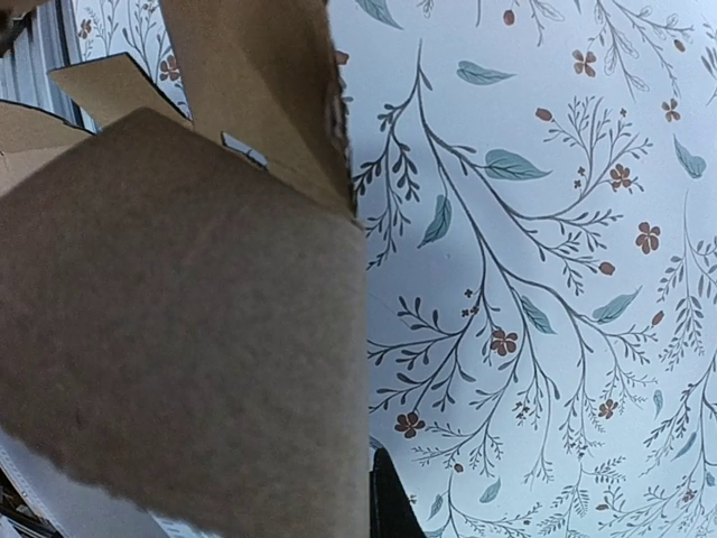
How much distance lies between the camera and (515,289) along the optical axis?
178 millimetres

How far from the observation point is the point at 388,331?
0.195m

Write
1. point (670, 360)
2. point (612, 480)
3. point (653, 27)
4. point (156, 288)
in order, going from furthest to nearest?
point (612, 480)
point (670, 360)
point (653, 27)
point (156, 288)

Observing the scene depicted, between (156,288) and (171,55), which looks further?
(171,55)

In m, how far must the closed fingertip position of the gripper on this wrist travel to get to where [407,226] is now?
0.114

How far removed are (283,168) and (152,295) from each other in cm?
11.5

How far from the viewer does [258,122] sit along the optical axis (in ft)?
0.568

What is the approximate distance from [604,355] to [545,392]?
4.0cm

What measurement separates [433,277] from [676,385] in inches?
6.99

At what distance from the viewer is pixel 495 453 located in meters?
0.206

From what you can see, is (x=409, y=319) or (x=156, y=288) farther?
(x=409, y=319)

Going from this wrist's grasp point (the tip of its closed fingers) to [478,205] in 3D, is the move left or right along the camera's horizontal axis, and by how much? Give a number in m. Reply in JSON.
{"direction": "right", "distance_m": 0.054}

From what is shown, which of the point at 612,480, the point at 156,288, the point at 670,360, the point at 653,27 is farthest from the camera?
the point at 612,480

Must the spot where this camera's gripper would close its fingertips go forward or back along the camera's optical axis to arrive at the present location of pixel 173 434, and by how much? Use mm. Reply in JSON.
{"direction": "back", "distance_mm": 34}

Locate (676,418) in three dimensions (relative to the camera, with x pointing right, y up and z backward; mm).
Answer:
(211, -102, -181)

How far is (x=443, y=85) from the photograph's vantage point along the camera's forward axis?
15.9 centimetres

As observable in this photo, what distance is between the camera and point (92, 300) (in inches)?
2.78

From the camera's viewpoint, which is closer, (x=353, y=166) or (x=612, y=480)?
(x=353, y=166)

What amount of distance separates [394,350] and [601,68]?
0.588 feet

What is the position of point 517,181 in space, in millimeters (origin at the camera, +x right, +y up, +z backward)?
(73, 40, -165)

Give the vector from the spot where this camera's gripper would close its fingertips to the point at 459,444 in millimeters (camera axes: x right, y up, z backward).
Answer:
(59, -54, -115)

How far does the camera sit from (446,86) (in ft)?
0.521

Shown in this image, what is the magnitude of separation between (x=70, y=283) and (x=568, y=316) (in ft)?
0.675

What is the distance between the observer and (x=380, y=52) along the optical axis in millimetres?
159

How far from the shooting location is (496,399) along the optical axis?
19.6cm

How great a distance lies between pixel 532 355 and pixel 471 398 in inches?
1.64

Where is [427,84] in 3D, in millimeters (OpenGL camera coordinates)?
(31, 83, -160)
